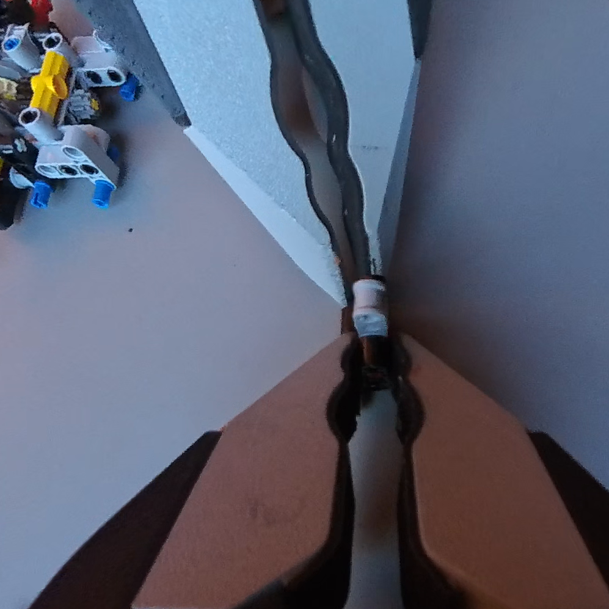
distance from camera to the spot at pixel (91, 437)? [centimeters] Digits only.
17.0

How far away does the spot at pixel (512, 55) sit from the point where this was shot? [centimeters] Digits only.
18.1

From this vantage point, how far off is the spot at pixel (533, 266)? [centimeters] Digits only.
15.0

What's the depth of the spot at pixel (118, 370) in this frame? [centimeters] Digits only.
17.7

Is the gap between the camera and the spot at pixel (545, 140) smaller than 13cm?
nope

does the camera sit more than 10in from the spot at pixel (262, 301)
nope

